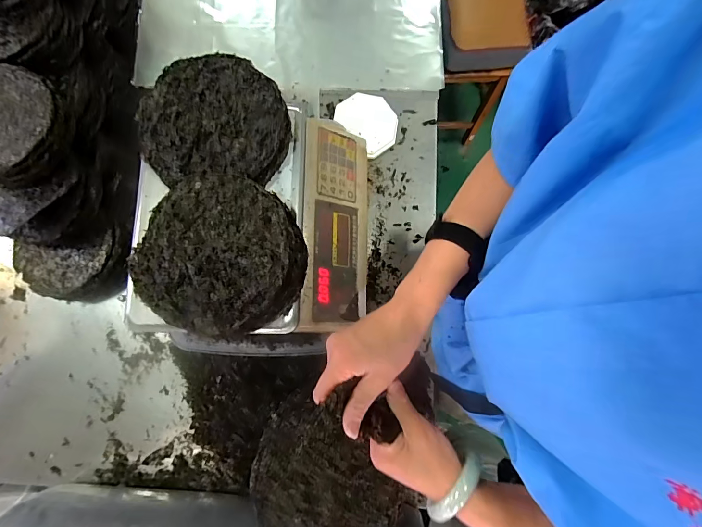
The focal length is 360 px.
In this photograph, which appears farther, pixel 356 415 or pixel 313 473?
pixel 313 473

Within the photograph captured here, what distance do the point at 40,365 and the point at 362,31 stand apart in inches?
39.80

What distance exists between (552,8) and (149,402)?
1.743 metres

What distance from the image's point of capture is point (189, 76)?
501 millimetres

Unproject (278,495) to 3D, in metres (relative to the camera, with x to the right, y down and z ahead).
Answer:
(-0.091, 0.291, 0.451)

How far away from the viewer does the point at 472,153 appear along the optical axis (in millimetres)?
1357

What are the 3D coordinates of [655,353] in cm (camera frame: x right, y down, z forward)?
(16.3, 4.8, 19.3)

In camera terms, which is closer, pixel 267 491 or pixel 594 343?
pixel 594 343

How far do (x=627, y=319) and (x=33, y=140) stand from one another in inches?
33.24

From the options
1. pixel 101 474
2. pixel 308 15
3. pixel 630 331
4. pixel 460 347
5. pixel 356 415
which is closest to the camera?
pixel 630 331

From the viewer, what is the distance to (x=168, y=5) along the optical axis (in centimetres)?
84.3

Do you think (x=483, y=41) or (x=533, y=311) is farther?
(x=483, y=41)

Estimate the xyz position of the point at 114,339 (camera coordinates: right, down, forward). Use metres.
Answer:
(-0.497, 0.159, 0.758)

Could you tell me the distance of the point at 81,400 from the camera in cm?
74.0

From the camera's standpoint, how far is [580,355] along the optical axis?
0.217 meters

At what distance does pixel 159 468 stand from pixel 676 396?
826 mm

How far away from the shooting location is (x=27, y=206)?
63.0 cm

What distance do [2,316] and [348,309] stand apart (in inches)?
30.48

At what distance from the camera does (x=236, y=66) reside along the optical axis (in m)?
0.498

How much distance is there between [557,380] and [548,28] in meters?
1.513

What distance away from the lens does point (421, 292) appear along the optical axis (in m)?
0.343

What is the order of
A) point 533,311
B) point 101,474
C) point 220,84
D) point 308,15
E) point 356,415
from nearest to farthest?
point 533,311 → point 356,415 → point 220,84 → point 101,474 → point 308,15

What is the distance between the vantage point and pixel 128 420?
0.731 meters
